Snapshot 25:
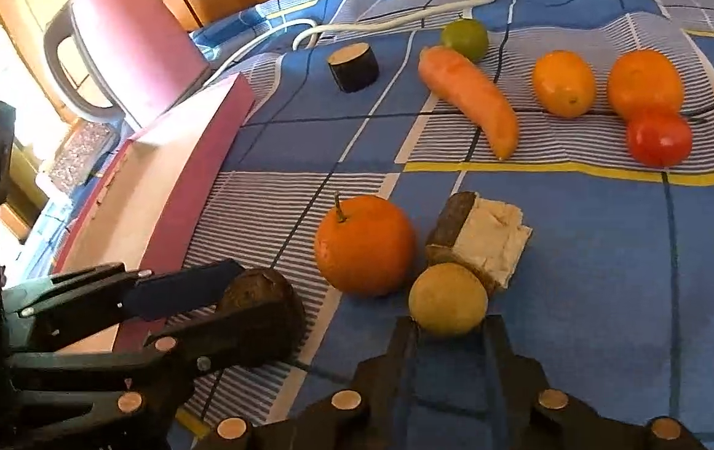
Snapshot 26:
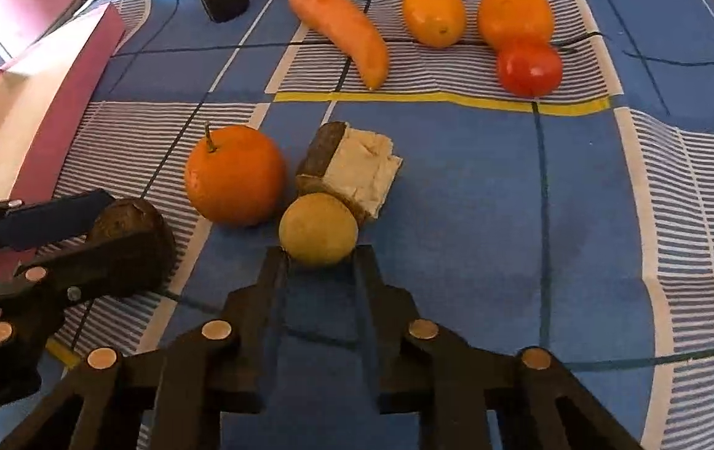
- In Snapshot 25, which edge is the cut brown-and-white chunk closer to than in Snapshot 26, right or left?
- right
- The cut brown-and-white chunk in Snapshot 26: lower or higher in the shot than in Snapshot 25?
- higher
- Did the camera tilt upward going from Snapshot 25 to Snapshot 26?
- no
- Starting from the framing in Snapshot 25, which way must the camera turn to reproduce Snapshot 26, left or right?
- right
